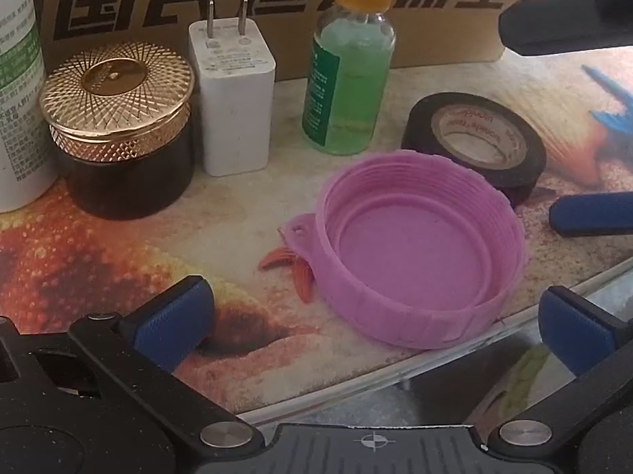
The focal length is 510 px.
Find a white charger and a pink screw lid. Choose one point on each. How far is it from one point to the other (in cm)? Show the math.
White charger: pixel (234, 103), depth ≈ 16.3 cm
Pink screw lid: pixel (421, 252), depth ≈ 16.7 cm
Difference across the image ≈ 8.0 cm
Depth difference = 16.7 − 16.3 = 0.4 cm
Distance = √(difference across the image² + depth difference²) = √(8.0² + 0.4²) = 8.0 cm
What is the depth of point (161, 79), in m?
0.151
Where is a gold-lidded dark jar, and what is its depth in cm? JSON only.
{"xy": [122, 137], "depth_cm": 13.5}
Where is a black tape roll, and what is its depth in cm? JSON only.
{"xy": [472, 137], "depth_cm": 22.2}
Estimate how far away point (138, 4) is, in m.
0.171
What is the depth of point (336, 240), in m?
0.162
